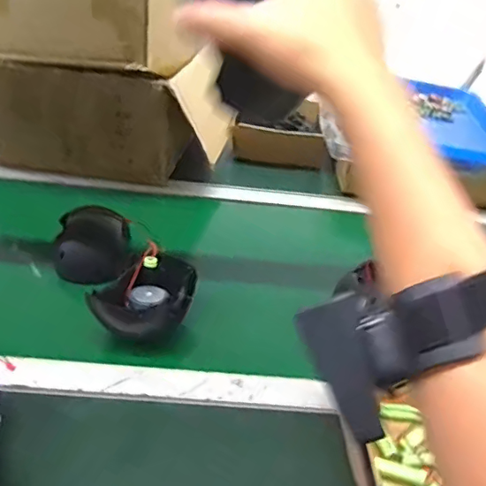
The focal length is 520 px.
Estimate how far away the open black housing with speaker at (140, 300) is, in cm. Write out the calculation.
Endpoints: (110, 333), (192, 265)
Actual span ≈ 12.2 cm
Apparent span = sqrt((192 - 110)^2 + (333 - 265)^2) = 107 px
Depth = focal length * actual span / apparent span = 520 * 12.2 / 107 = 59.3 cm
